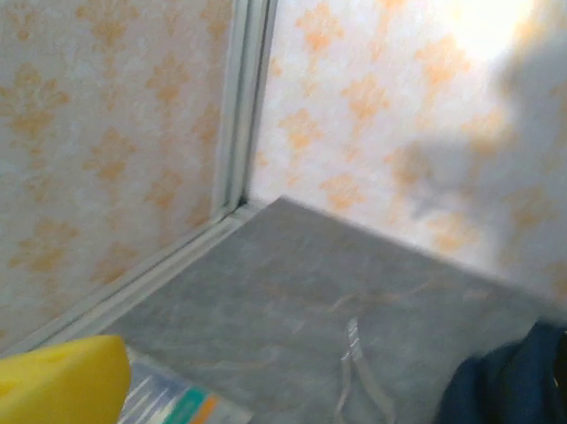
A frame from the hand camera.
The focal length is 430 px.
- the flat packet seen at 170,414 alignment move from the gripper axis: Left by 112 mm; down by 182 mm.
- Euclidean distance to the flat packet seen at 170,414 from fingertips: 246 mm.
